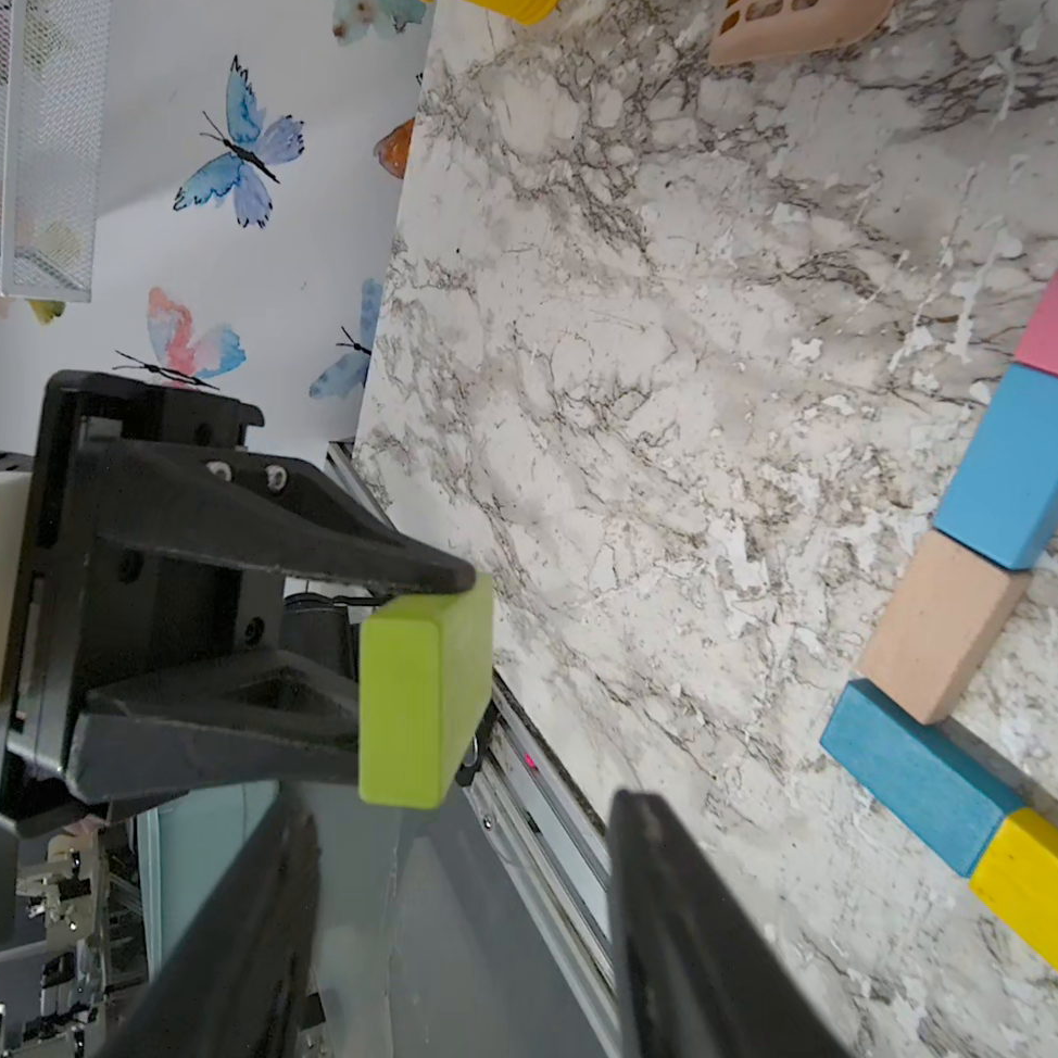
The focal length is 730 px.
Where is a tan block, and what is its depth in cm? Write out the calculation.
Location: (951, 602)
Endpoints: (898, 704), (977, 555)
Size in pixels = √((977 − 898)² + (704 − 555)²) = 169 px
Physical size ≈ 5.8 cm
Distance = focal length × physical size ÷ size in pixels = 730 × 5.8 ÷ 169 = 25.1 cm
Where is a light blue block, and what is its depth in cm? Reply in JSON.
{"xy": [1044, 425], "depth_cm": 23.0}
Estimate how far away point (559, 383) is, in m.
0.47
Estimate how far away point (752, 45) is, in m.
0.33
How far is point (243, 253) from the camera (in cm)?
72.4
